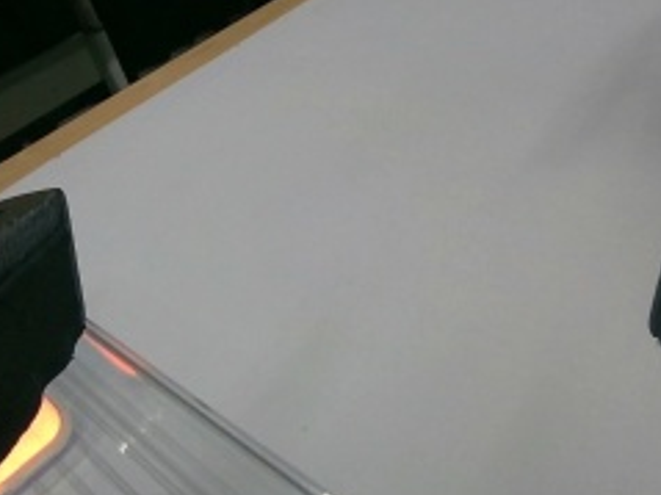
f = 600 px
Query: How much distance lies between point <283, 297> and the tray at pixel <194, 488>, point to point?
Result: It's about 3.7 inches.
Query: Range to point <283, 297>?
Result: 10.8 inches or so.
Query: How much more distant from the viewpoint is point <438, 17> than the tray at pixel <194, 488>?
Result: I'd say 11.5 inches.
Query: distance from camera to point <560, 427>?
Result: Estimated at 7.8 inches.
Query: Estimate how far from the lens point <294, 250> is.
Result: It's roughly 11.8 inches from the lens.
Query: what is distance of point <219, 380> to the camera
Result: 9.6 inches from the camera.
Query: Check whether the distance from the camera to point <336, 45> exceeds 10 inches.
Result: Yes.
